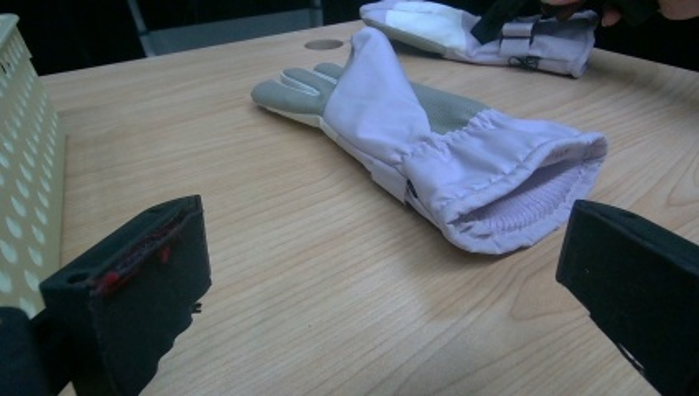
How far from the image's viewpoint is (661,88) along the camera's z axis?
0.32 metres

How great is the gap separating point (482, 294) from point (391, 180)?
74 millimetres

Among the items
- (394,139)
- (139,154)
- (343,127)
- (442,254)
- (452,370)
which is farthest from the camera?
(139,154)

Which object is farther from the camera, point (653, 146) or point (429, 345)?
point (653, 146)

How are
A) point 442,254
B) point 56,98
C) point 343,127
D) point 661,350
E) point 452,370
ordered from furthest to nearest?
point 56,98 → point 343,127 → point 442,254 → point 452,370 → point 661,350

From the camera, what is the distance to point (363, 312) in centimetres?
14.6

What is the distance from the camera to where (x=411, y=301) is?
150 mm

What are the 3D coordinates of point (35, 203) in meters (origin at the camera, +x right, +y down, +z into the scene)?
(-0.146, 0.003, 0.165)

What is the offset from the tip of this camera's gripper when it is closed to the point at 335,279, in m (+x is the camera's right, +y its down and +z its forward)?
(-0.016, 0.030, 0.047)

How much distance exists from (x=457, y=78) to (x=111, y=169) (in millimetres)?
302

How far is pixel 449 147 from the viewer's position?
7.31 inches

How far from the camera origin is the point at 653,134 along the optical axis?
0.25 meters

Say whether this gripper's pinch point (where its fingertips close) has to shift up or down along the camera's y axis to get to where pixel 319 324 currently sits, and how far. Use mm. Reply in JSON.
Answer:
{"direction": "down", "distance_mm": 44}

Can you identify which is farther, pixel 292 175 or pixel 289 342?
pixel 292 175

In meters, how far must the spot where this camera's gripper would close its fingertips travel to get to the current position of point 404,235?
0.07

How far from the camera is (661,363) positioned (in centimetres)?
6.4

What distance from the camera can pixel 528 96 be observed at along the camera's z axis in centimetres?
30.8

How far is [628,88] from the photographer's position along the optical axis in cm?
31.7

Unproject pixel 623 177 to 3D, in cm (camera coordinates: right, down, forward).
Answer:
(16.7, -1.2, 21.4)

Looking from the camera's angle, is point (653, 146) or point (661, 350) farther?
point (653, 146)

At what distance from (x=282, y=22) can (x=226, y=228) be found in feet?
3.03

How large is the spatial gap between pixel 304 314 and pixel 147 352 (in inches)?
3.39

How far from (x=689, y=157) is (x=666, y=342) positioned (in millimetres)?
236

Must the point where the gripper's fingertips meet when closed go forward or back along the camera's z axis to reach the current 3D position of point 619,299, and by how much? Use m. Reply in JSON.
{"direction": "back", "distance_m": 0.040}

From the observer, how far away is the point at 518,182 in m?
0.16

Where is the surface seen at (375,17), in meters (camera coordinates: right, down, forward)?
(0.031, -0.203, 0.402)

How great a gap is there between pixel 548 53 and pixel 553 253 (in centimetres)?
25.1
